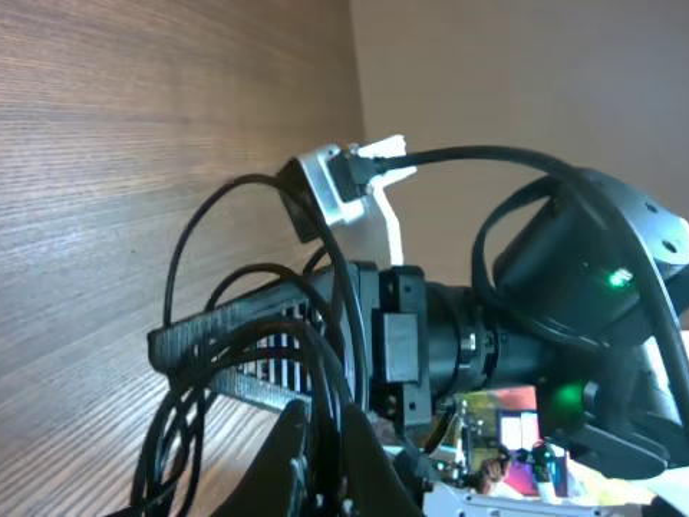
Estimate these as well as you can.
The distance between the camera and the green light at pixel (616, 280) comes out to 0.192 metres.
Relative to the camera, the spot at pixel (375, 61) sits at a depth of 0.876 metres.
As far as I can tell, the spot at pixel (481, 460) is 2.183 metres from the camera.
